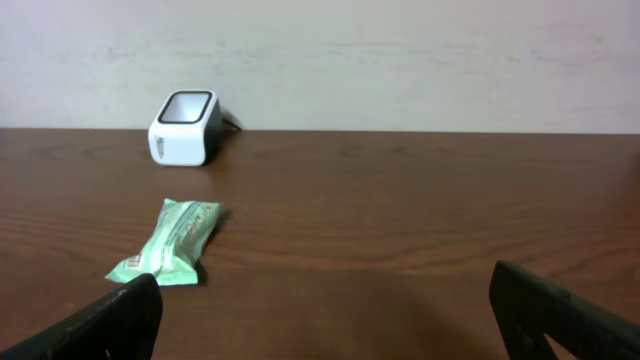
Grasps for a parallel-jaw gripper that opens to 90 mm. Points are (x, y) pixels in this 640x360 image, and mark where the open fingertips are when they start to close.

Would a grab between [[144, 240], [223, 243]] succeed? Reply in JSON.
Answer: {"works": true}

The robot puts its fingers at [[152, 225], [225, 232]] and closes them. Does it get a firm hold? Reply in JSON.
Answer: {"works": true}

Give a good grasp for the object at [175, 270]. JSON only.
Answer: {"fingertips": [[141, 242], [220, 248]]}

